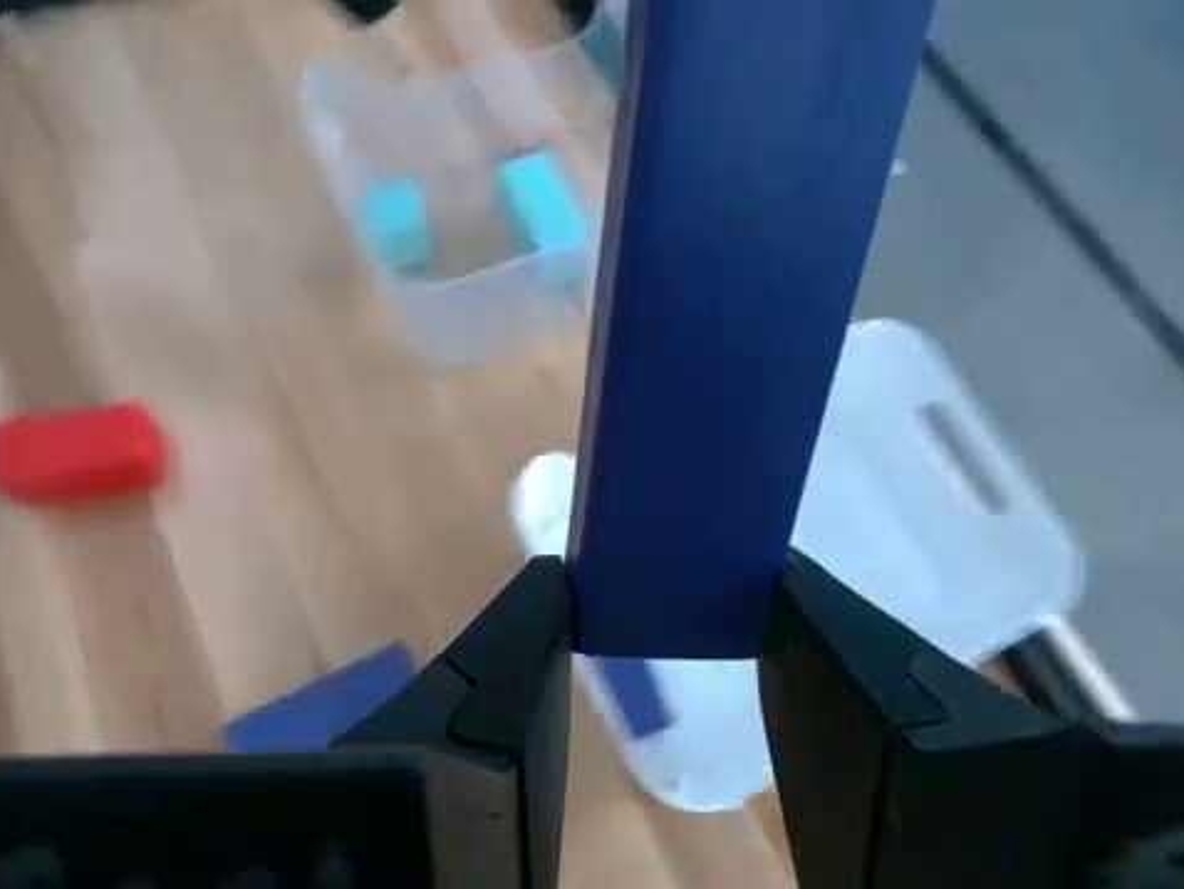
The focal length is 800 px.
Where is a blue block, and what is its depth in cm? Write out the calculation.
Pixel: (392, 211)
Edges: (383, 185), (411, 269)
Size in pixels = sqrt((411 - 383)^2 + (269 - 185)^2) = 89 px
Physical size: about 4.4 cm
Depth = focal length * physical size / size in pixels = 800 * 4.4 / 89 = 39.6 cm
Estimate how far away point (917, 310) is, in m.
1.511
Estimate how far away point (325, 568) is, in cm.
35.5
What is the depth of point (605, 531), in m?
0.088
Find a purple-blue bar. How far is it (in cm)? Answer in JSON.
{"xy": [766, 95], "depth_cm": 7.0}
